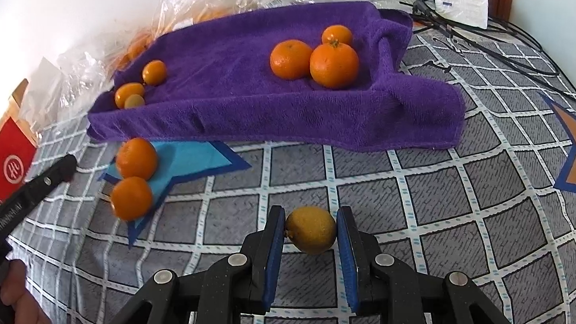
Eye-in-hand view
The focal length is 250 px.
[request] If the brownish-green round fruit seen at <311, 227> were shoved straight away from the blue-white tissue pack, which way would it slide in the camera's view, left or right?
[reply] Left
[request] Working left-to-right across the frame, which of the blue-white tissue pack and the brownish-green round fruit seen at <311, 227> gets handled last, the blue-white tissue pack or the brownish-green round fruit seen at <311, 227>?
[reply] The blue-white tissue pack
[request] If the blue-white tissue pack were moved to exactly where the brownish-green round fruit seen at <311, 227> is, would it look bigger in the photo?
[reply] Yes
